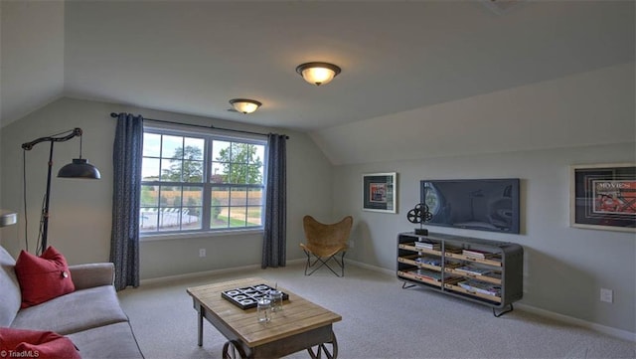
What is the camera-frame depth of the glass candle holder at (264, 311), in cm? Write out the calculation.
Edge pixels: (264, 296), (264, 323)
True size parallel to the image plane ≈ 17.4 cm
Size in pixels = 323 - 296 = 27 px
Focal length ≈ 340 px
Distance = focal length * true size / size in pixels = 340 * 17.4 / 27 = 219.1 cm
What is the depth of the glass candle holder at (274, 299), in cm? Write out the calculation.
Edge pixels: (274, 289), (278, 311)
True size parallel to the image plane ≈ 15.5 cm
Size in pixels = sqrt((278 - 274)^2 + (311 - 289)^2) = 22 px
Distance = focal length * true size / size in pixels = 340 * 15.5 / 22 = 239.5 cm
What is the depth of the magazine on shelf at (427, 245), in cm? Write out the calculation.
Edge pixels: (414, 243), (440, 246)
True size parallel to the image plane ≈ 32.3 cm
Size in pixels = sqrt((440 - 414)^2 + (246 - 243)^2) = 26 px
Distance = focal length * true size / size in pixels = 340 * 32.3 / 26 = 422.4 cm
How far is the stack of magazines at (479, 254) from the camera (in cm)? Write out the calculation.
Edge pixels: (462, 252), (495, 255)
True size parallel to the image plane ≈ 37.1 cm
Size in pixels = sqrt((495 - 462)^2 + (255 - 252)^2) = 33 px
Distance = focal length * true size / size in pixels = 340 * 37.1 / 33 = 382.2 cm
